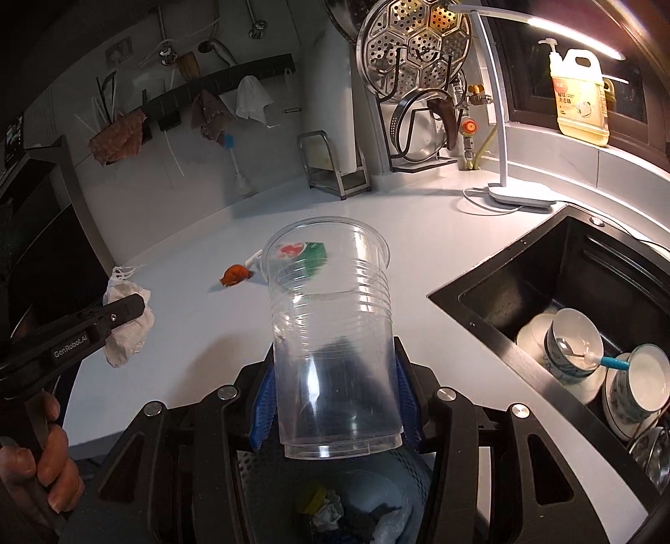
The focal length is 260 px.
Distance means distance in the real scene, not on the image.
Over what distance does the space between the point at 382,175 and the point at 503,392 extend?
50.4 cm

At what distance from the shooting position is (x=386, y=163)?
527 millimetres

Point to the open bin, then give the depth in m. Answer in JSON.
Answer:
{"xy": [377, 494], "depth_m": 0.326}

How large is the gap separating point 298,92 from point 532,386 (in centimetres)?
76.2

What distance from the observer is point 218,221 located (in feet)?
2.19

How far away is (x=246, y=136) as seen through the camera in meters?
0.59

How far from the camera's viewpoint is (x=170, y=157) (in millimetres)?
526

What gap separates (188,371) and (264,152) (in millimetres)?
613

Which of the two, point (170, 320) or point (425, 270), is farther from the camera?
point (170, 320)

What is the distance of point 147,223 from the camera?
1.891ft

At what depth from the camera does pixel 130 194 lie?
0.52 metres

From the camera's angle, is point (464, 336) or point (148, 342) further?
point (148, 342)

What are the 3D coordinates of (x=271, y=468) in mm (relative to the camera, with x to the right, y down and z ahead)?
(-91, 256, 286)

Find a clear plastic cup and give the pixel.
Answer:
[331,318]

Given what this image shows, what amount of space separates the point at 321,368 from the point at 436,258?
262 mm

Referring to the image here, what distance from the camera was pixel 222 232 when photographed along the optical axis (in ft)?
2.02

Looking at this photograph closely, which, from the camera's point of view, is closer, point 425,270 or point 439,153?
point 425,270

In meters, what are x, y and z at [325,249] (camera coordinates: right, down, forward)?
(-0.005, -0.016, 0.114)

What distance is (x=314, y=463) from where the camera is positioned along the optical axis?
0.34 metres
